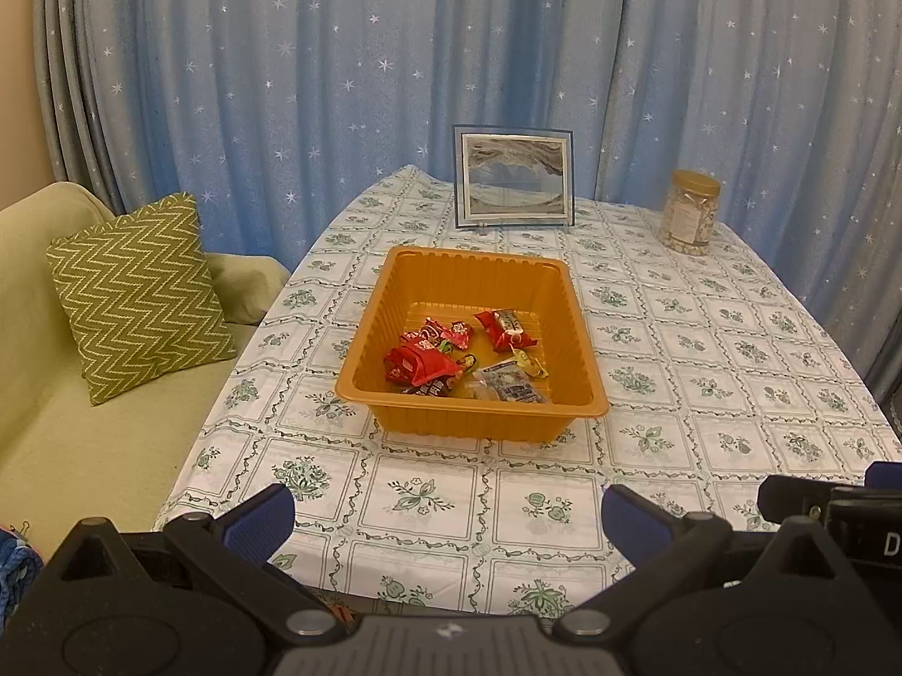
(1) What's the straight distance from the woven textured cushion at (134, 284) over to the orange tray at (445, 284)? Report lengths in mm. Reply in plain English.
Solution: The distance from the woven textured cushion at (134, 284) to the orange tray at (445, 284) is 729 mm.
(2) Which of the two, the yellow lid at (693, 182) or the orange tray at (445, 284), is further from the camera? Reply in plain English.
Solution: In this photo, of the yellow lid at (693, 182) and the orange tray at (445, 284), the more distant one is the yellow lid.
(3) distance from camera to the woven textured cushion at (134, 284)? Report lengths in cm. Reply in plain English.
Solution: In this image, the depth of the woven textured cushion at (134, 284) is roughly 83.4 cm.
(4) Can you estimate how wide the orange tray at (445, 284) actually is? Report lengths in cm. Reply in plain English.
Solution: The breadth of the orange tray at (445, 284) is about 21.6 cm.
